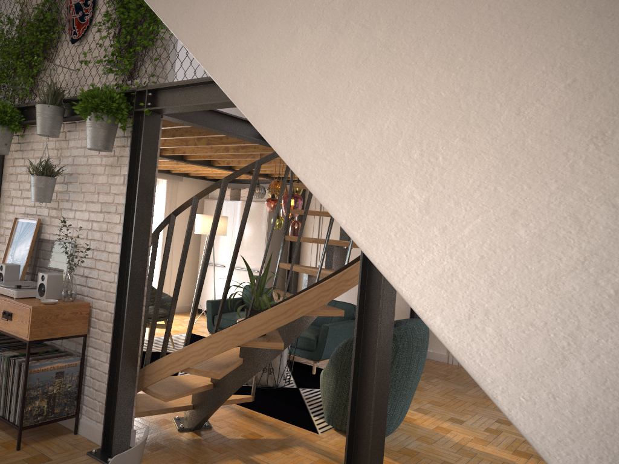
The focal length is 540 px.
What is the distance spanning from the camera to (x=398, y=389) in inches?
165

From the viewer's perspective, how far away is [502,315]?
1.38 ft

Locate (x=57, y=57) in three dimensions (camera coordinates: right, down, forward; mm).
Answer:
(-2149, -1294, 4572)

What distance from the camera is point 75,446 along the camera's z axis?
3721 mm

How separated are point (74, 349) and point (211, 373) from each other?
129 cm

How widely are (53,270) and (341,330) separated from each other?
318 cm

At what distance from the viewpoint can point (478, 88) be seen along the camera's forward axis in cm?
45

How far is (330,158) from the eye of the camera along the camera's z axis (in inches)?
20.9

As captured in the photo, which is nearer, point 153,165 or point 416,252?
point 416,252

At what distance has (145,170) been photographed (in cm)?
366

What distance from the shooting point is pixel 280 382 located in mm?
5451

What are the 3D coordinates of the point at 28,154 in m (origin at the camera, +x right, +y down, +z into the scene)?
(-2.48, -0.49, 4.73)

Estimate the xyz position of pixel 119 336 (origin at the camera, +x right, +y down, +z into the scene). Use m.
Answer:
(-1.31, 0.88, 3.69)

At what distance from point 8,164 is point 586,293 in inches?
215

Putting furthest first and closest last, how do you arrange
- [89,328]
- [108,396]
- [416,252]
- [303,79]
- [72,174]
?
[72,174] > [89,328] > [108,396] > [303,79] > [416,252]

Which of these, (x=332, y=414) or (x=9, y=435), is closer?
(x=9, y=435)

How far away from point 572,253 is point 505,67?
0.16 m

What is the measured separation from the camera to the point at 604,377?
378 millimetres

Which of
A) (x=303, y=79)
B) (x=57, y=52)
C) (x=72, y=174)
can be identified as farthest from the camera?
(x=57, y=52)

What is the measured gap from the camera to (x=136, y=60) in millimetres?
3896

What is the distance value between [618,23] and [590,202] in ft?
0.43

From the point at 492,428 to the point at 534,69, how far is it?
5036 millimetres

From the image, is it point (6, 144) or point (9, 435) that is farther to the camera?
point (6, 144)
